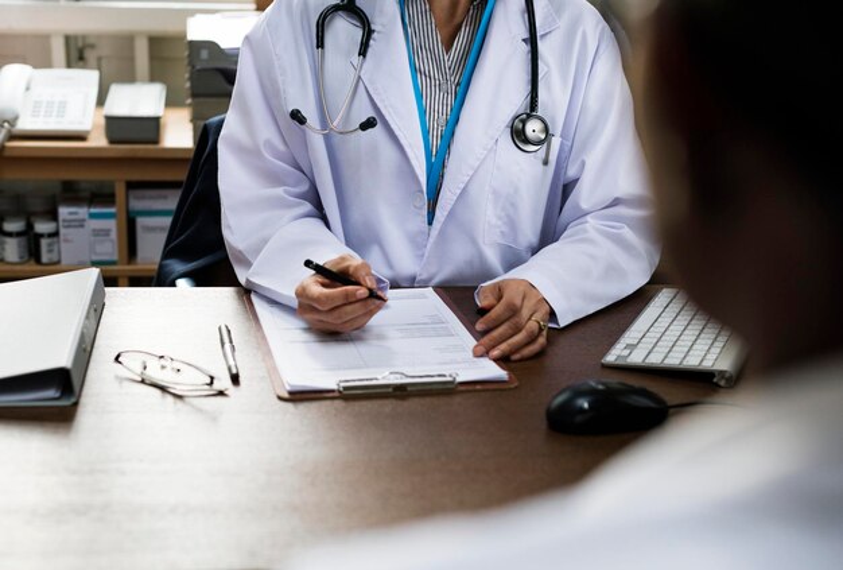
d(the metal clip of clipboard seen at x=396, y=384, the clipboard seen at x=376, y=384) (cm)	1.9
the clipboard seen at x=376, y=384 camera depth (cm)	149.1
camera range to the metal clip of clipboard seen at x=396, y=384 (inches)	58.8
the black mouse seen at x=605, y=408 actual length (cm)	10.6
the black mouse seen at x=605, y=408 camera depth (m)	1.429
